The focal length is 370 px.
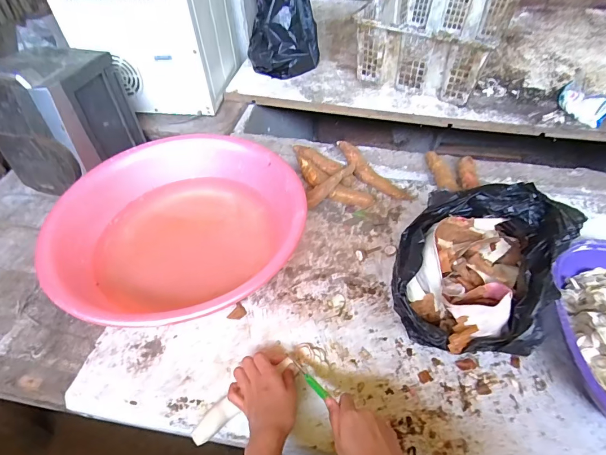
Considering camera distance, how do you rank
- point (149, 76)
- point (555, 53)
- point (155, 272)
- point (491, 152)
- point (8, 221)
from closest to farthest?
point (155, 272), point (8, 221), point (149, 76), point (555, 53), point (491, 152)

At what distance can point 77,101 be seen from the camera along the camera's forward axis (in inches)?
27.22

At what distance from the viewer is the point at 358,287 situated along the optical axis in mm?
630

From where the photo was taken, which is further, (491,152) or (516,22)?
(491,152)

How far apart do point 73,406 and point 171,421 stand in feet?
0.476

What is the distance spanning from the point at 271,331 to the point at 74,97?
56.0cm

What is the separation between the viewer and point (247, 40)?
109.2 cm

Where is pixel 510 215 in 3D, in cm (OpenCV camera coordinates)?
(32.4, -1.9, 57.4)

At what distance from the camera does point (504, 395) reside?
50.2cm

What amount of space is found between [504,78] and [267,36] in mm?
656

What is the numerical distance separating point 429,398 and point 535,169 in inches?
22.30

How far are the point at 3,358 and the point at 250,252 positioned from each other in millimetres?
413

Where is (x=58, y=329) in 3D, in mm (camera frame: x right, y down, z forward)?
(-394, 164, 592)

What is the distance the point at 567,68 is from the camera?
1.027 meters

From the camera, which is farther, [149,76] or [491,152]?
[491,152]

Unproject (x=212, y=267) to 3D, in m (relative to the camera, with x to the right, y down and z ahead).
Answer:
(-0.170, 0.075, 0.690)

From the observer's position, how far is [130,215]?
71.1 cm

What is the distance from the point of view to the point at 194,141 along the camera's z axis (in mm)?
731

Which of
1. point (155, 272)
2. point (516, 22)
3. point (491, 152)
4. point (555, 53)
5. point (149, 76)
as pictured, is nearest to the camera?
point (155, 272)

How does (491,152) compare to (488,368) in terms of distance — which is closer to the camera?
(488,368)

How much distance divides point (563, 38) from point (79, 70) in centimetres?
135.1

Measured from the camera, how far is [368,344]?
1.833ft

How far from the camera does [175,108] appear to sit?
3.054 ft
